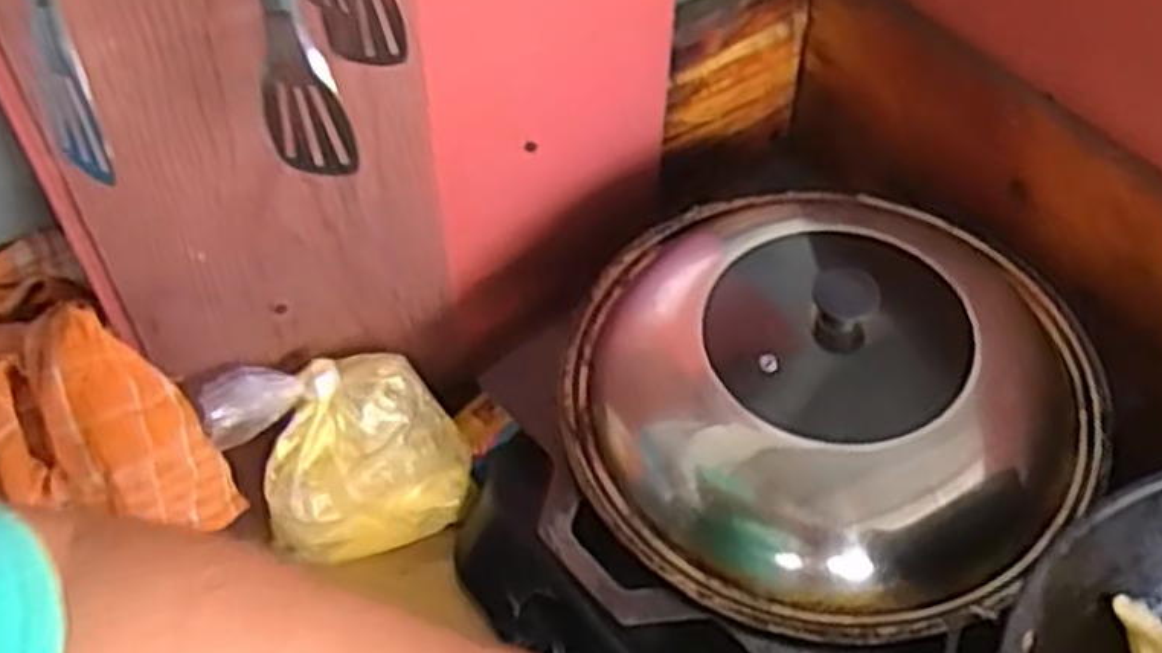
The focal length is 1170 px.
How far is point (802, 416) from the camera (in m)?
0.646
